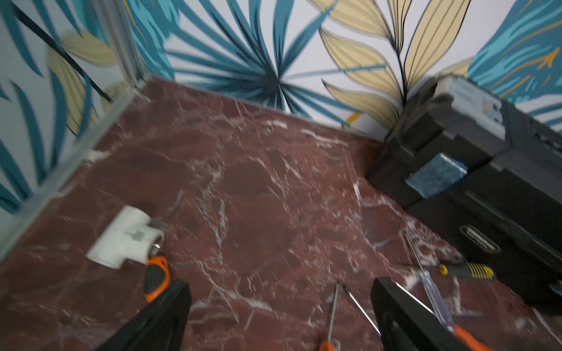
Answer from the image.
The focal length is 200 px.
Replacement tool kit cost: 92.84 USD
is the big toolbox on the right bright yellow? No, it's black
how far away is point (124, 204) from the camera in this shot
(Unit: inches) 11.0 inches.
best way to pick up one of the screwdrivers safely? Grip it by the handle
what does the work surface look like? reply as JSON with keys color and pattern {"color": "reddish brown", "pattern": "marble-like with pale veins"}
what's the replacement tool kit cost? 92.84 USD
